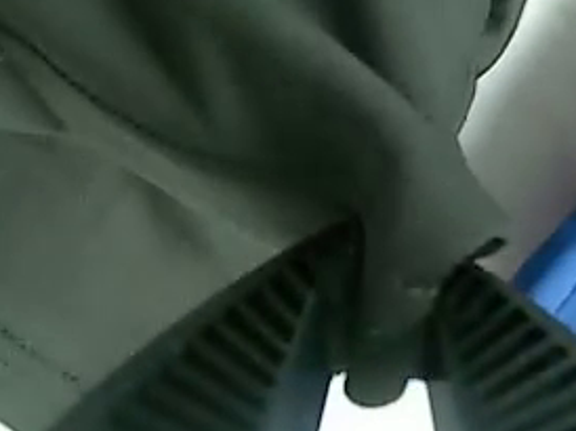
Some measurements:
<question>How far is the spot at pixel (78, 255) from where the picture was taken? In centimetres, please. Format: JSON</question>
<answer>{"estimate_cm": 21.1}</answer>
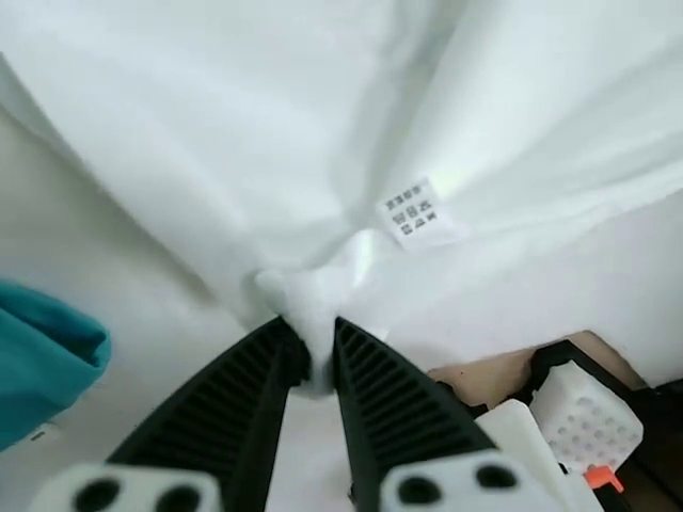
<question>How far is the spot at pixel (31, 317) from where the picture was taken? In centimetres, please. Format: JSON</question>
<answer>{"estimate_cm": 14.9}</answer>
